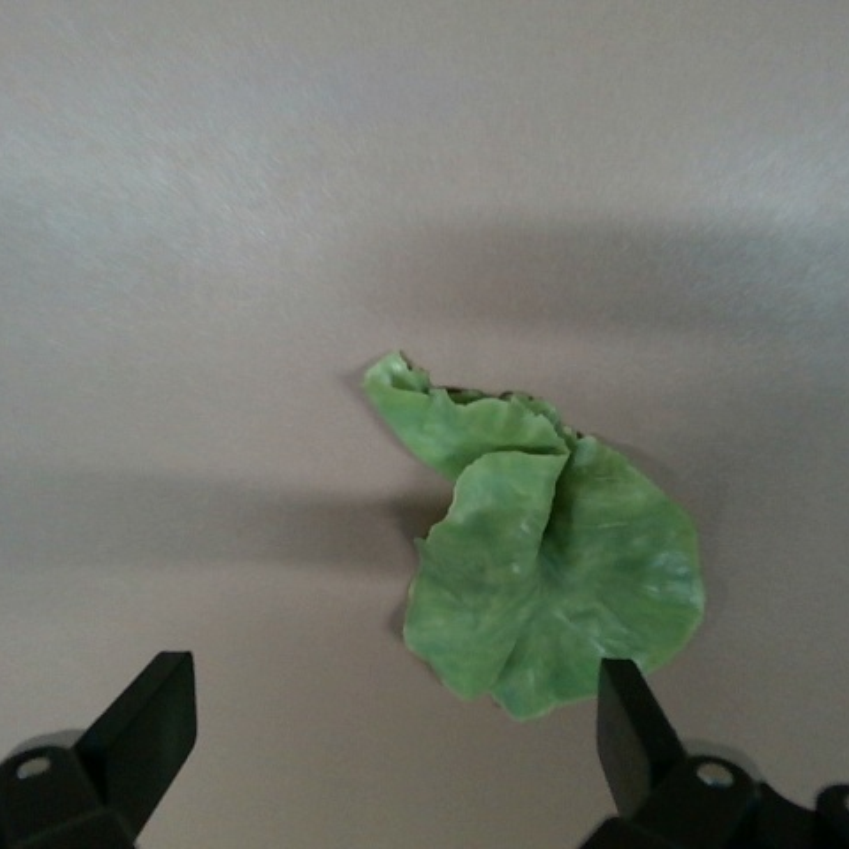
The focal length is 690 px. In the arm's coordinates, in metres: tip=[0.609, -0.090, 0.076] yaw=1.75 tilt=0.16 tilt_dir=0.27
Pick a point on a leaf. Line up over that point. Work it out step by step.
Leaf: pixel (559, 565)
Spot straight below the gripper: (407, 549)
Error right in the picture ≈ 0.053 m
Error up in the picture ≈ -0.005 m
Picture right, in the arm's axes = (cos(yaw), sin(yaw)) = (cos(1.75), sin(1.75)) = (-0.178, 0.984)
Picture up, in the arm's axes = (-sin(yaw), cos(yaw)) = (-0.984, -0.178)
Move = error right · picture right + error up · picture up = 0.053 · (-0.178, 0.984) + (-0.005) · (-0.984, -0.178) = (-0.005, 0.053) m
Target = tip + move = (0.609, -0.090) + (-0.005, 0.053) = (0.604, -0.037) m
Distance to move = √((-0.005)² + 0.053²) = 0.053 m
Already lined up (within 0.02 m)? 0.053 ≥ 0.02, so no
